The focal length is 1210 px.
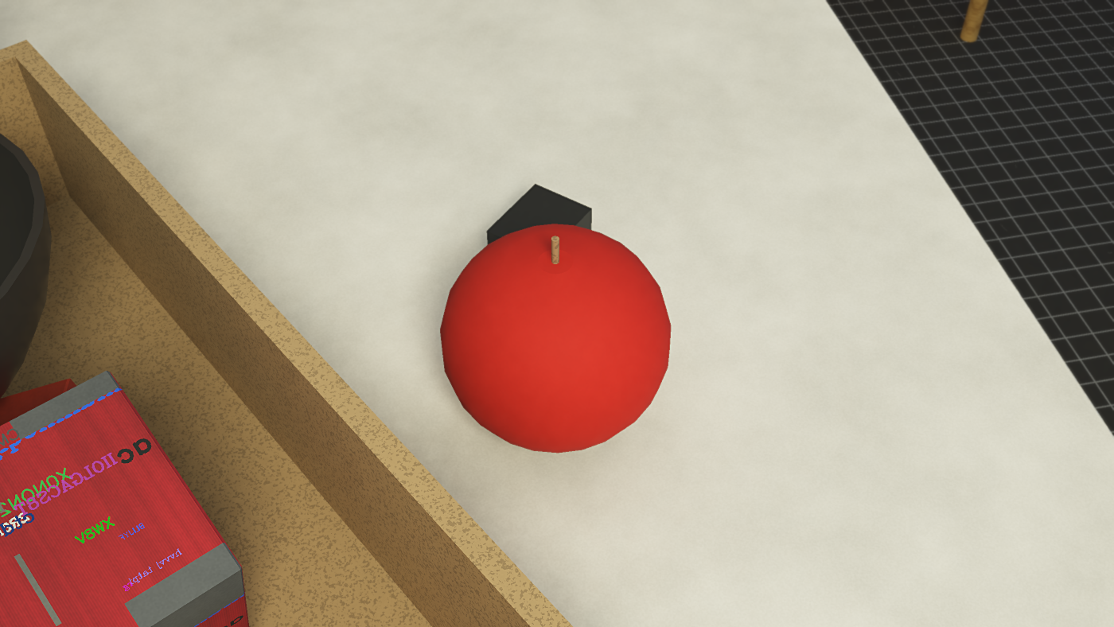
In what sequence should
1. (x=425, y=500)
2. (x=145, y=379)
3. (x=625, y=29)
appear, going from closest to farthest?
(x=425, y=500) → (x=145, y=379) → (x=625, y=29)

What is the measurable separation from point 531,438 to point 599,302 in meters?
0.05

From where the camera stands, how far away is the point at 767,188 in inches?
20.88

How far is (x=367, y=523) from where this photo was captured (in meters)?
0.38

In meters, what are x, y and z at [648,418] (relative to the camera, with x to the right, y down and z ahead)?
(0.034, 0.039, 0.442)

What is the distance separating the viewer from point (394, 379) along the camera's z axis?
456mm

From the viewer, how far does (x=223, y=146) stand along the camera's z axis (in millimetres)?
552

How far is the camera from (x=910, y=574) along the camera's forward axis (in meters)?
0.40

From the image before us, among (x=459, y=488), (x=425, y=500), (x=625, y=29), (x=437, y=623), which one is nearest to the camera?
(x=425, y=500)

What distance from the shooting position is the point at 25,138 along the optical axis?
0.49m

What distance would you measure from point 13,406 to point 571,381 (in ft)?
0.56

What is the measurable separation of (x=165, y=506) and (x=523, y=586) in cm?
9.2

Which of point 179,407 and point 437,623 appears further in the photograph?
point 179,407

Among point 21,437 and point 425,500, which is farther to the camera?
point 425,500

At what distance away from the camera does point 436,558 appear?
340 millimetres

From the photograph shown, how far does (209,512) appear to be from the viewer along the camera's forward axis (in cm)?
41.2

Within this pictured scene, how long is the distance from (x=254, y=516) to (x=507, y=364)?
0.344ft

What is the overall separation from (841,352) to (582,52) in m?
0.22

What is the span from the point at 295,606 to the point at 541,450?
3.74 inches

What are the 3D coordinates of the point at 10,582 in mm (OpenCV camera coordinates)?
(-128, 63, 282)

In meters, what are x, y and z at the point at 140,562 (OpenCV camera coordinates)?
(-0.100, 0.060, 0.290)

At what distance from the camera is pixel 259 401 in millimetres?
422
